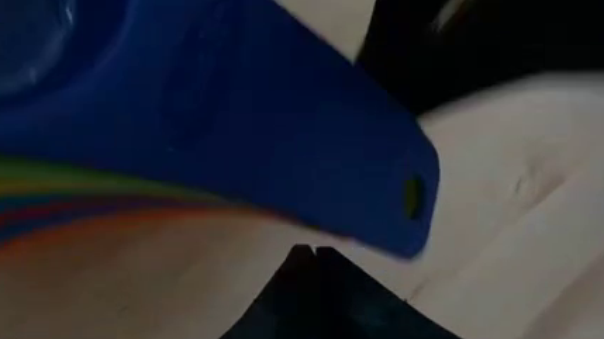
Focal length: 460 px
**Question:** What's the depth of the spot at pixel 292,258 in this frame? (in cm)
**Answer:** Roughly 9.6 centimetres.

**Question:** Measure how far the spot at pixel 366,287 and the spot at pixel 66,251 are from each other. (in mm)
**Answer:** Roughly 87 millimetres.

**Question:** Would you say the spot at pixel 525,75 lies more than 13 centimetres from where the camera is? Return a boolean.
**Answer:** False

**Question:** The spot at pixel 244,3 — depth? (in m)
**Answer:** Roughly 0.075 metres.

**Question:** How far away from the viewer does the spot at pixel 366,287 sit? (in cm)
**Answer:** Roughly 8.1 centimetres.

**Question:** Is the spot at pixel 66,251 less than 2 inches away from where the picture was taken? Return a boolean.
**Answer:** False

